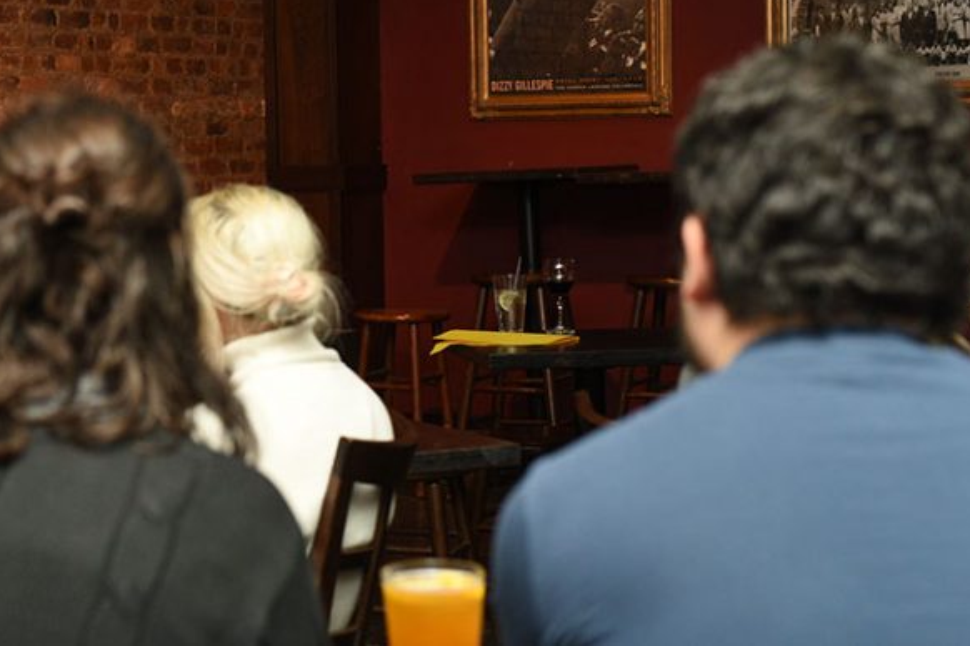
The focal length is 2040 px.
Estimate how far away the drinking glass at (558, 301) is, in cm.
590.2
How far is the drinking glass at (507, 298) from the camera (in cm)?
566.8
